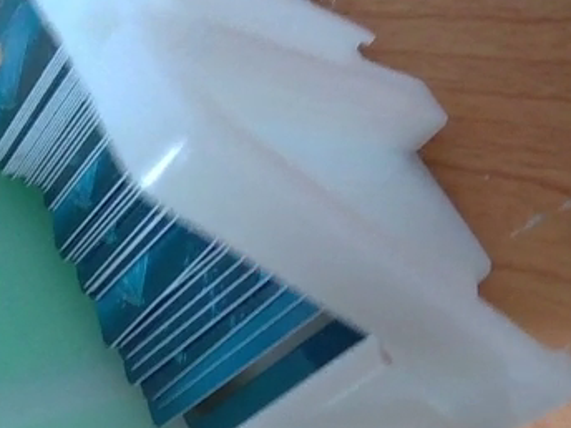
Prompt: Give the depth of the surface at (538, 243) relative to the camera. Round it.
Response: Along the camera's viewing axis, the surface at (538, 243) is 12cm out.

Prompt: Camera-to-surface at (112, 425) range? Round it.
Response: Seen from the camera, the surface at (112, 425) lies at a depth of 15cm.

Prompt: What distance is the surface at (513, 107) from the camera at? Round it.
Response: In camera coordinates, the surface at (513, 107) has a depth of 12cm.

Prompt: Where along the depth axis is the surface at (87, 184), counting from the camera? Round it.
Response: The estimated depth of the surface at (87, 184) from the camera is 16cm.

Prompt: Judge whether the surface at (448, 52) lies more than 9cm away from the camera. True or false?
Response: true

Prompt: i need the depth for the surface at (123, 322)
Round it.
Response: The surface at (123, 322) appears at a camera distance of 16cm.

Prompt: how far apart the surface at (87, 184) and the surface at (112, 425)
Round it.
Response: A straight line from the surface at (87, 184) to the surface at (112, 425) would be 6cm long.

